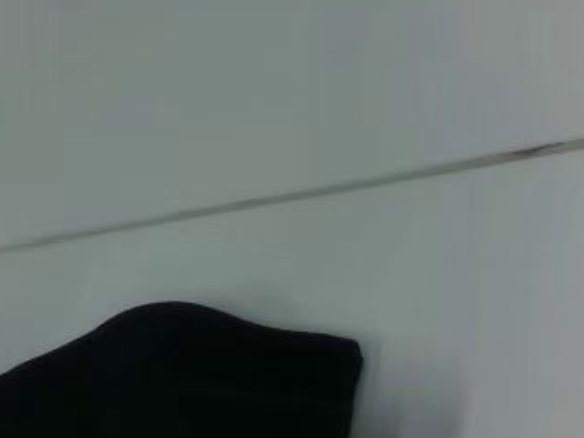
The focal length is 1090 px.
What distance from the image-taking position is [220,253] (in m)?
0.423

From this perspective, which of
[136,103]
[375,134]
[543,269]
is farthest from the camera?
[136,103]

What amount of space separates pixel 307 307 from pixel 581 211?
0.097m

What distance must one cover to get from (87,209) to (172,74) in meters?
0.076

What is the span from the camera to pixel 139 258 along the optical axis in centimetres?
44.5

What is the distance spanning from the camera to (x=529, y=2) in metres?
0.414

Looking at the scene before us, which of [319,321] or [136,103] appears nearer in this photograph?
[319,321]

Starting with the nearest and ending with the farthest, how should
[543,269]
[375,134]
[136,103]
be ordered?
[543,269] → [375,134] → [136,103]

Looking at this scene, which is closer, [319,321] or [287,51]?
[319,321]

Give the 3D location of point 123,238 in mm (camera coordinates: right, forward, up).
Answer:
(-71, 458, -8)

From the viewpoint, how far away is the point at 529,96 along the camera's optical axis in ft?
1.277

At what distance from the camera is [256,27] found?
0.490 metres

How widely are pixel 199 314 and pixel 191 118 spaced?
0.386 feet

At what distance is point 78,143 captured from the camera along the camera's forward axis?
0.514 meters

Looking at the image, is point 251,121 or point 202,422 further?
point 251,121

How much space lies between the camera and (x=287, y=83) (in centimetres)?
45.8

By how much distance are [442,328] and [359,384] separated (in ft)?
0.105

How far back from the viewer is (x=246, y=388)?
364mm

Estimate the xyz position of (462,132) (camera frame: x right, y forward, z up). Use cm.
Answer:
(6.0, 39.5, 3.1)

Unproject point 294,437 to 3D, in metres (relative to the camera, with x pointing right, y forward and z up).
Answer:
(0.001, 0.348, -0.069)

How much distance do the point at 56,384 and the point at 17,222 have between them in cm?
12.1

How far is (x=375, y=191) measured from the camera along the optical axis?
40.0 centimetres

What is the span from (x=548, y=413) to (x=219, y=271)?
0.473ft
